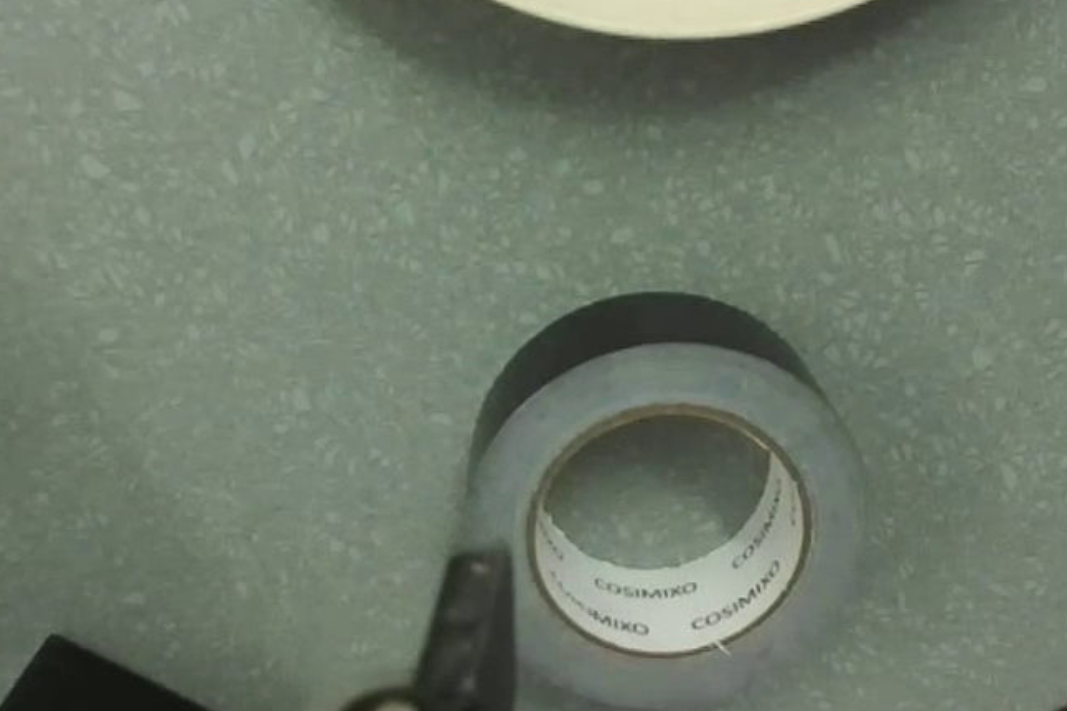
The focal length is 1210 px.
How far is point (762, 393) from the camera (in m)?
0.326
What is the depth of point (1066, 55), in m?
0.345
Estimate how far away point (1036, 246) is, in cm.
36.7
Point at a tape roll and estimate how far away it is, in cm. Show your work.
Position in the image: (650, 637)
Opposite edges: (567, 315), (751, 678)
Size in the image = √((751 − 567)² + (678 − 315)²) = 407 px
Physical size ≈ 12.2 cm
Distance from the camera = focal length × physical size / size in the image = 1210 × 12.2 / 407 = 36.3 cm
